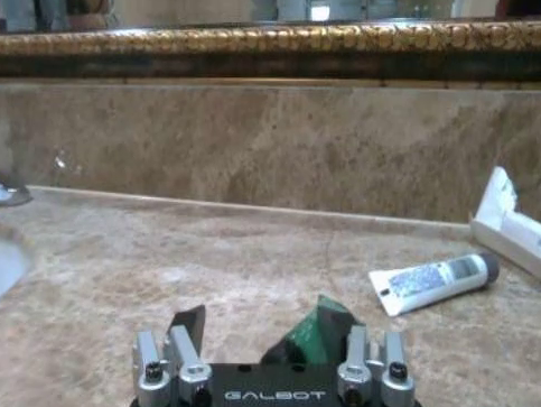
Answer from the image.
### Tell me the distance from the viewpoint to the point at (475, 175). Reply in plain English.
By my estimate, the point at (475, 175) is 45 centimetres from the camera.

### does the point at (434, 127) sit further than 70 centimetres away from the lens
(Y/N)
N.

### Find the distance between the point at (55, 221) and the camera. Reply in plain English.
The z-distance from the camera to the point at (55, 221) is 44 centimetres.

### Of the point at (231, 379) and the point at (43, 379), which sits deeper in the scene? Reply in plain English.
Between the point at (43, 379) and the point at (231, 379), the one that lies farther from the camera is the point at (43, 379).

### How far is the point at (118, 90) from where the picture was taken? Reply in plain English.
The point at (118, 90) sits 51 centimetres from the camera.

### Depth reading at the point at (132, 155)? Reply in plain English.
From where the picture was taken, the point at (132, 155) is about 52 centimetres away.

